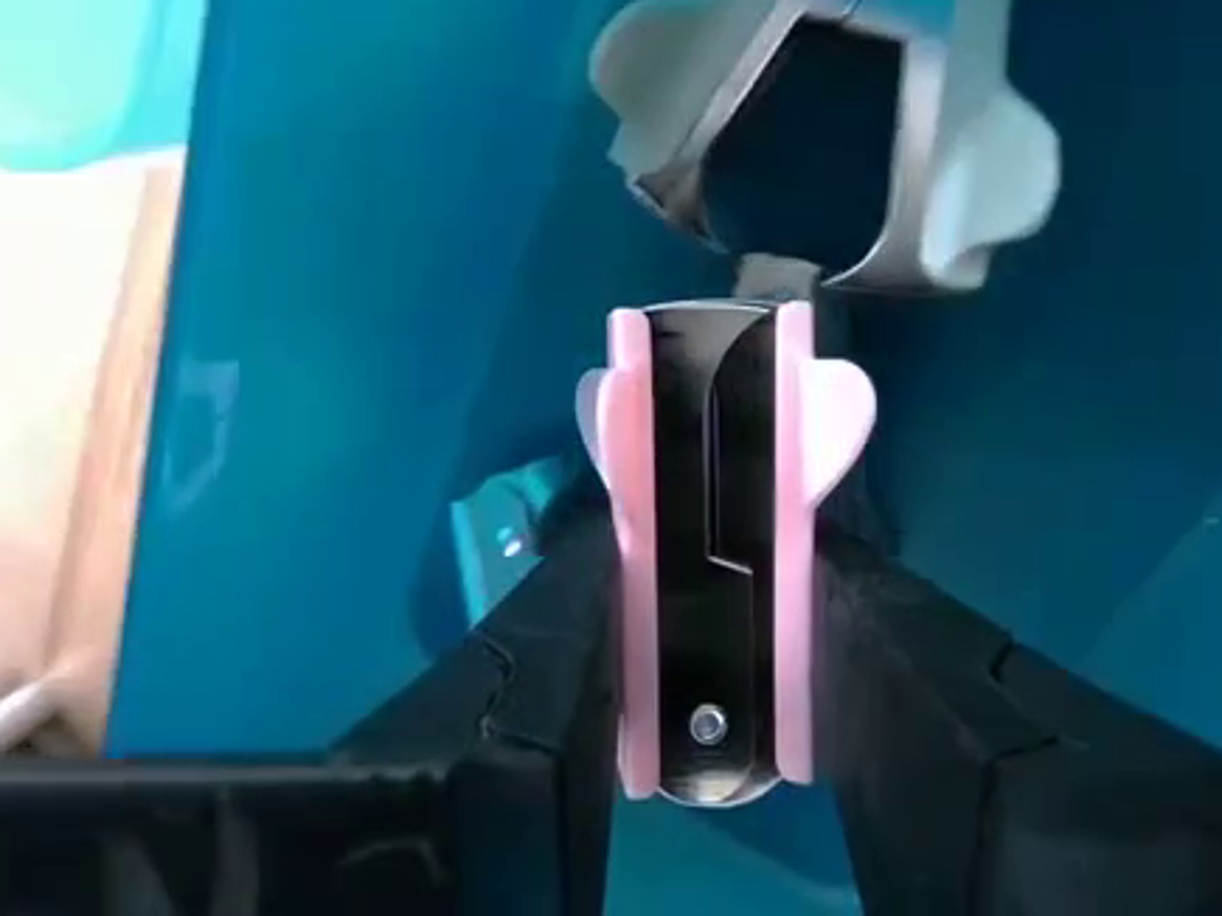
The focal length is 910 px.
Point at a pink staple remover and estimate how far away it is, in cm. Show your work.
Pixel: (726, 420)
Edge pixels: (726, 302), (726, 805)
Span in the image = 805 - 302 = 503 px
Actual span ≈ 5.4 cm
Distance = focal length · actual span / span in the image = 910 · 5.4 / 503 = 9.8 cm
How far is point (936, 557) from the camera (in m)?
0.143
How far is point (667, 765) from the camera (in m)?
0.097
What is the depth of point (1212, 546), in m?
0.129
